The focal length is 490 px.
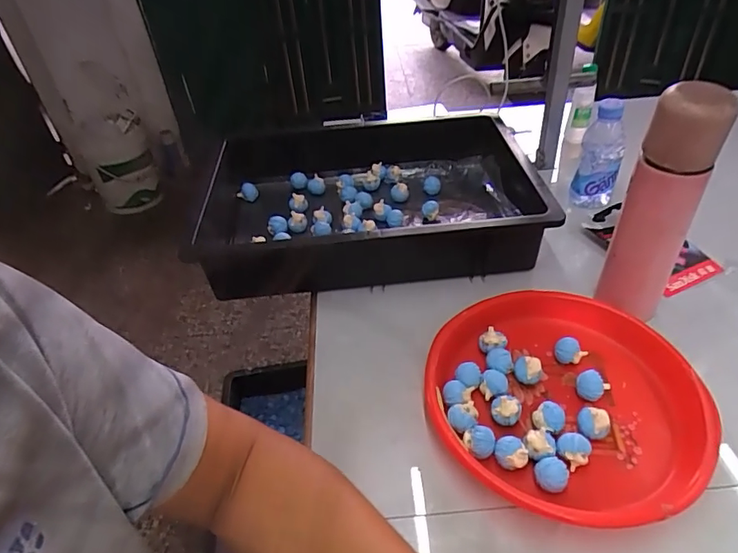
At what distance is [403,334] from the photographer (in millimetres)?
569

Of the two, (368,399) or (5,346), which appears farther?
(368,399)

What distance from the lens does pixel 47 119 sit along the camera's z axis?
203.0cm

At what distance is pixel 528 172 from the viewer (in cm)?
64.7

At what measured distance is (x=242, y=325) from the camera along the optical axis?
62.22 inches

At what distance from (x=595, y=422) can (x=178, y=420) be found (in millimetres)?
351

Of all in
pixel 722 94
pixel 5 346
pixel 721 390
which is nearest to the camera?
pixel 5 346

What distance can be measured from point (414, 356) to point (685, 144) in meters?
0.33

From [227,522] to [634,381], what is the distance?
1.312ft

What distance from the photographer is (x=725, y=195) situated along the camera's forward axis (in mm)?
732

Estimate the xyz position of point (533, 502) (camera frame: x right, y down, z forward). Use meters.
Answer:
(0.129, 0.178, 0.388)

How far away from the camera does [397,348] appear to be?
556 mm

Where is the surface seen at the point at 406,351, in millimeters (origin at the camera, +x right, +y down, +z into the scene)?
(42, 84, 551)

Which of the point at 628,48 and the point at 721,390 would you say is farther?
the point at 628,48

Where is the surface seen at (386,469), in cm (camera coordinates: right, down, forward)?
(1.6, 17.4, 44.9)

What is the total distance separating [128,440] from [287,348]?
1210 mm

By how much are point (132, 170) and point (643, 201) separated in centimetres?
186.3

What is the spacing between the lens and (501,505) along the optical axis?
16.50 inches

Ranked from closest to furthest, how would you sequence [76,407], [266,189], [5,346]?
[5,346] < [76,407] < [266,189]

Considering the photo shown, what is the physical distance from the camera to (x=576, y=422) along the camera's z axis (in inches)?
18.12

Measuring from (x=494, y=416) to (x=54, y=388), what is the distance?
1.177ft

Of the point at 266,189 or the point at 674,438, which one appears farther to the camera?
the point at 266,189

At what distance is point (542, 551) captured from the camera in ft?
1.28
